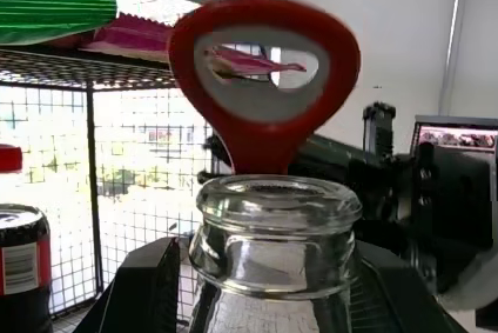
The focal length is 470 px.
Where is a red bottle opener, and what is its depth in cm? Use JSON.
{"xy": [263, 120], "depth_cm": 9.8}
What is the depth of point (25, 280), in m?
0.296
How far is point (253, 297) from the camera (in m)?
0.079
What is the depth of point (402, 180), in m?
0.160
